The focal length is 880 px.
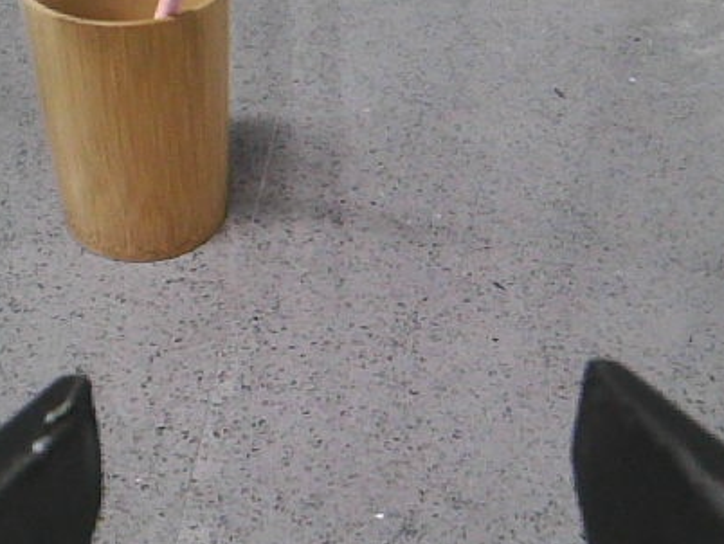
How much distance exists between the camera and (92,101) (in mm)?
340

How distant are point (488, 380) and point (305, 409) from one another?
0.080 m

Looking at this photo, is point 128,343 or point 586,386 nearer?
point 586,386

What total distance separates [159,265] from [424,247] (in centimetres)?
12.8

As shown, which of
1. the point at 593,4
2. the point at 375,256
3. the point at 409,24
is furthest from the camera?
the point at 593,4

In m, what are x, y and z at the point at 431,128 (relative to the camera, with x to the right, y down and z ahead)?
(0.040, -0.082, 0.504)

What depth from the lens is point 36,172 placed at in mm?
445

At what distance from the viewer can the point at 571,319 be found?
414mm

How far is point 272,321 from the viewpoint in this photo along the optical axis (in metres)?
0.394

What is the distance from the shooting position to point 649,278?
0.437 meters

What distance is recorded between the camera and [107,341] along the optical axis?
0.378 meters

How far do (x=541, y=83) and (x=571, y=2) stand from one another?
0.365 feet

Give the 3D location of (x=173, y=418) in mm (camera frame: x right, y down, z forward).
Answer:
(-74, 58, 356)

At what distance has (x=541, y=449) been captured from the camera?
1.197 ft

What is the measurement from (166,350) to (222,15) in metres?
0.142

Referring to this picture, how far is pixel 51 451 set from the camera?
9.5 centimetres

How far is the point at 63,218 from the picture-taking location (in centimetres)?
42.3

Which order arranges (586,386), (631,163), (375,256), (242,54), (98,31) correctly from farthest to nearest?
(242,54)
(631,163)
(375,256)
(98,31)
(586,386)

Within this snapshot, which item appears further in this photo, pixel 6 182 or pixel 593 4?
pixel 593 4

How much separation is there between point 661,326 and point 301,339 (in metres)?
0.166

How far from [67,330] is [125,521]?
0.093 meters

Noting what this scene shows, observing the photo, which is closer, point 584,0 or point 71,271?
point 71,271

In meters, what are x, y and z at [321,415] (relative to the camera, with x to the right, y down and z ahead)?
(-0.016, 0.057, 0.364)
